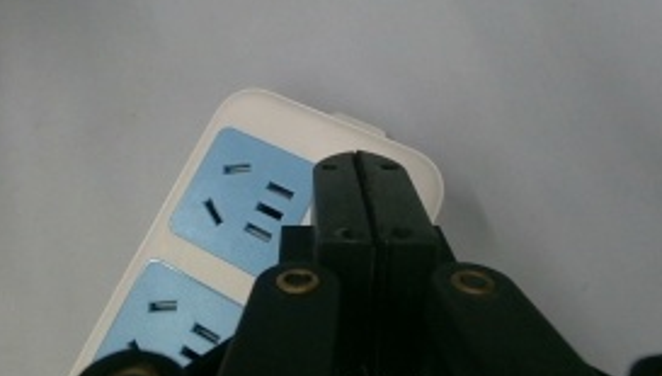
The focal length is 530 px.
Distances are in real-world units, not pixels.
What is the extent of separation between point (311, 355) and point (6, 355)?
163 mm

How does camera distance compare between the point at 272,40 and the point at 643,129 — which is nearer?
the point at 643,129

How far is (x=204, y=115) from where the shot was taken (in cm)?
18.6

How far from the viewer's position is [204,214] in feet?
0.475

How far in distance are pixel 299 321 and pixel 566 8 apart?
16.3 centimetres

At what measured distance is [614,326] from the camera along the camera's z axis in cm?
15.3

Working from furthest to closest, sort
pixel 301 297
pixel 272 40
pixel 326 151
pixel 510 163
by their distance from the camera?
pixel 272 40
pixel 510 163
pixel 326 151
pixel 301 297

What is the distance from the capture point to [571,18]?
7.00 inches

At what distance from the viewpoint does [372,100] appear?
17.9 centimetres

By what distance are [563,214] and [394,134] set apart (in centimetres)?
5.6

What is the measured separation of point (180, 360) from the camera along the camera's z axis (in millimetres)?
136

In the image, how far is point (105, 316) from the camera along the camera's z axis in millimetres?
142

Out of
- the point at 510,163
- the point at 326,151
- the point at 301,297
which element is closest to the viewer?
the point at 301,297

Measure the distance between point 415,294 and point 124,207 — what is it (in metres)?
0.136

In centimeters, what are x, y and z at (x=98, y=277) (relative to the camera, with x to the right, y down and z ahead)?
(-7.9, 3.0, 17.6)

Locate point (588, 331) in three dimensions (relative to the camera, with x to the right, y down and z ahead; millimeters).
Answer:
(71, 40, 153)

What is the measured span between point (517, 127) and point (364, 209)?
0.107 metres

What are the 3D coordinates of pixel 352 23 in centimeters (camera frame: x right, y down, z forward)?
(0.8, -6.0, 18.8)

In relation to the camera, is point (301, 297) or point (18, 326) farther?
point (18, 326)

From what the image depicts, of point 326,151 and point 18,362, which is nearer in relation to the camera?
point 326,151

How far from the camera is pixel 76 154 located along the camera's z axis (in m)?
0.189

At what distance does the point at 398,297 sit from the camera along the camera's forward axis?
7.4 centimetres

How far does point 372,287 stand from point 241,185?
0.079 metres
